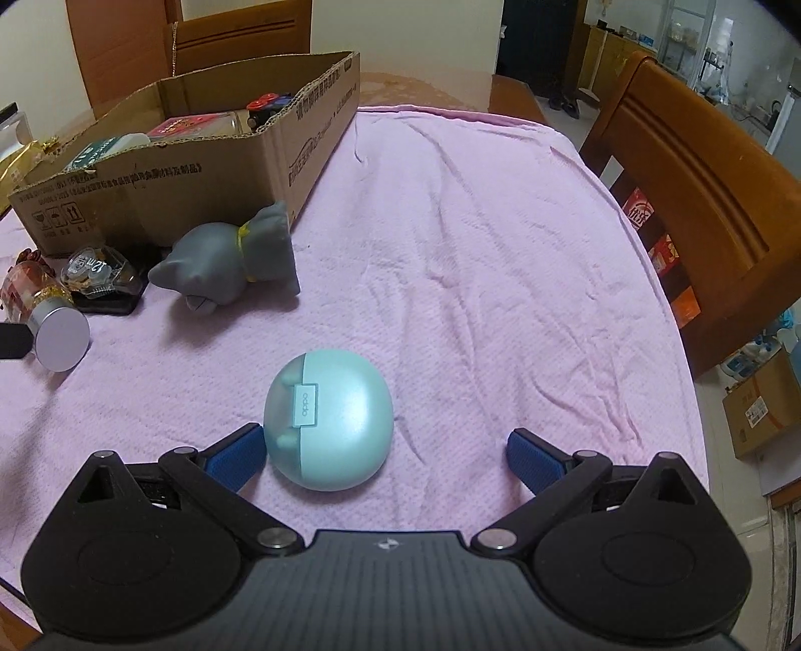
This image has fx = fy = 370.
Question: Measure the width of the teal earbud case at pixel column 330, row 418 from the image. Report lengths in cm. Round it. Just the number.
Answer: 5

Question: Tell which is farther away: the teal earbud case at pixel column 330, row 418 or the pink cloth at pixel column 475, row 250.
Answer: pink cloth

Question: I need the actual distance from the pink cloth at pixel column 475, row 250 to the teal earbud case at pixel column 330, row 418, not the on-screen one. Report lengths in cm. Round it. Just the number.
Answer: 13

